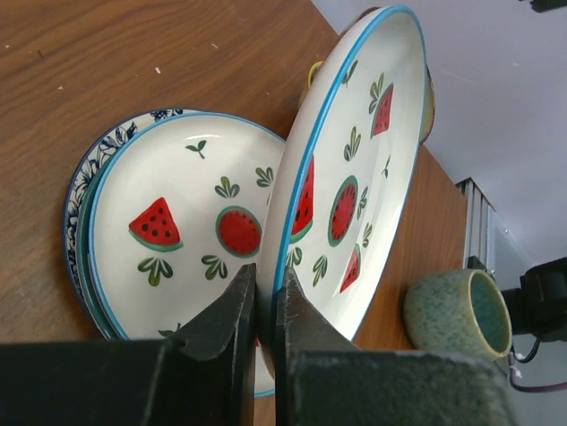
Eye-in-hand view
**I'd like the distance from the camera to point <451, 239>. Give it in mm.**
565 mm

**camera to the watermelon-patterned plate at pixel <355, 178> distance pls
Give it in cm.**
21.0 cm

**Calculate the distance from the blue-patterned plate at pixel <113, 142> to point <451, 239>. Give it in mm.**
518 mm

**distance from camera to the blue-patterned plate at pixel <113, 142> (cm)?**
23.9 cm

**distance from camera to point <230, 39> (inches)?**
15.4 in

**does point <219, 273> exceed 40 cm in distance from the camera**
no

